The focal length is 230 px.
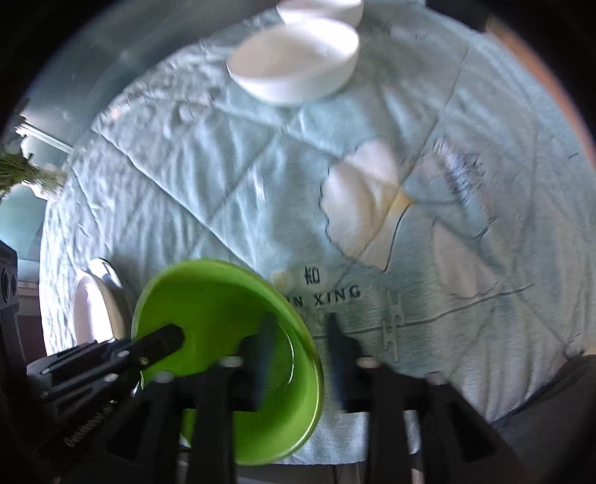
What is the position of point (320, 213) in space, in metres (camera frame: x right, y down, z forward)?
(0.013, -0.029, 0.149)

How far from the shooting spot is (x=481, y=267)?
11.8 centimetres

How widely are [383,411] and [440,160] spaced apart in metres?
0.161

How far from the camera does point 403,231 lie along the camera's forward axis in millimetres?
135

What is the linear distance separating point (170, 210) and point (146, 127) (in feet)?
0.549

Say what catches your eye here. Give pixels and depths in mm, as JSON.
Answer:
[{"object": "quilt", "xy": [231, 208], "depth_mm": 167}]

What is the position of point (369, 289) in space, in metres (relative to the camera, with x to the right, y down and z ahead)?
(0.043, 0.020, 0.136)

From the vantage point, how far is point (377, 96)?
0.491 feet

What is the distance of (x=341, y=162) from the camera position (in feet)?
0.492

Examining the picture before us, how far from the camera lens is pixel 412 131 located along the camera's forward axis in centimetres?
14.0

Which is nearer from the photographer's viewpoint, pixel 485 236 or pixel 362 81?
pixel 485 236

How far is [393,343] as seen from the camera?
0.418 ft

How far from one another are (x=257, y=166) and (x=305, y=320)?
0.119 m

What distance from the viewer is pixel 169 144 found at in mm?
201

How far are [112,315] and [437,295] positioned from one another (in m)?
0.266

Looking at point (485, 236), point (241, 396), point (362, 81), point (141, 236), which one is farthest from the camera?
point (141, 236)

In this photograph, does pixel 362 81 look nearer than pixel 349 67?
No

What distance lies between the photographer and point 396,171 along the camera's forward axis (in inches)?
5.50
